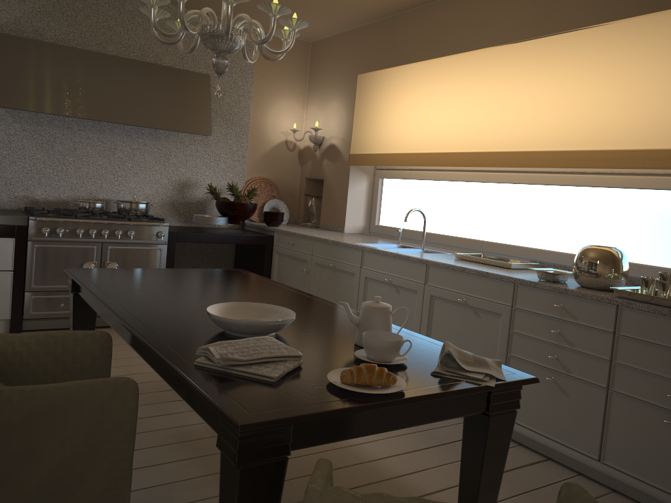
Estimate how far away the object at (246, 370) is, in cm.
150.0
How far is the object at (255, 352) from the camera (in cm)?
153.4
